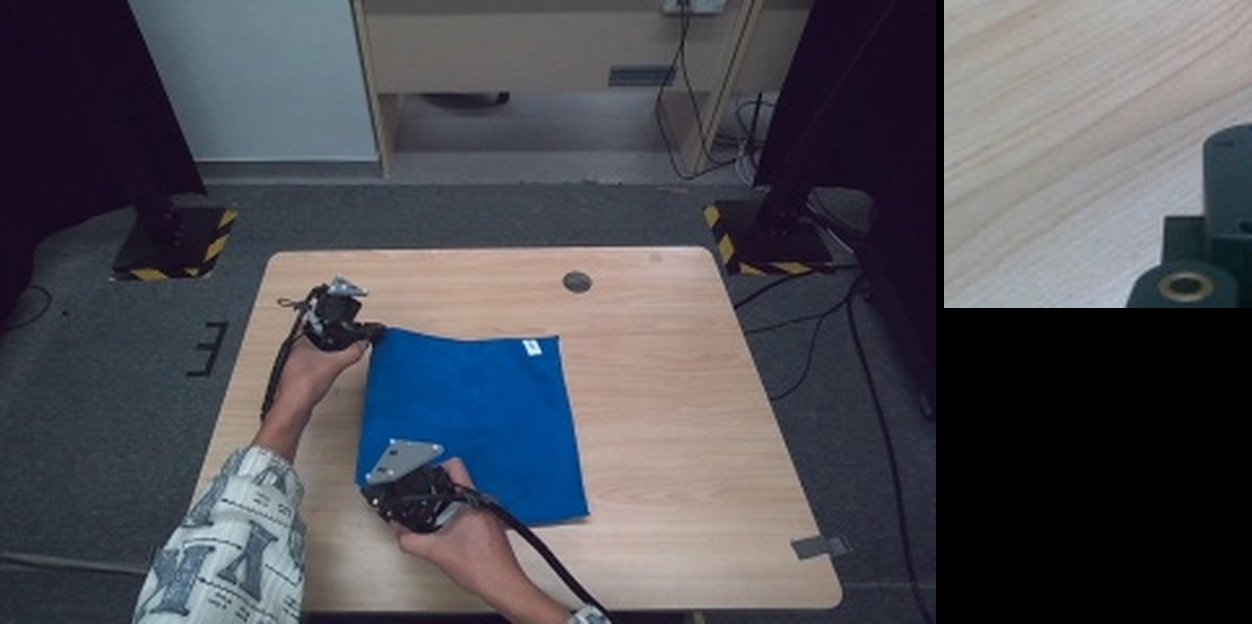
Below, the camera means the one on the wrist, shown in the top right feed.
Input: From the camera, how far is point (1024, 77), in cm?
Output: 19.2 centimetres
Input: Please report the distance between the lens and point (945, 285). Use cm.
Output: 16.8 centimetres
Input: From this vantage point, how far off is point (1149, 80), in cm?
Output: 18.8 centimetres
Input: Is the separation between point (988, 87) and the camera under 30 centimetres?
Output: Yep
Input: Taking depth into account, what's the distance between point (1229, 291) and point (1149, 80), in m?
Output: 0.121 metres
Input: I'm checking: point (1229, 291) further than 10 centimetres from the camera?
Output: Nope
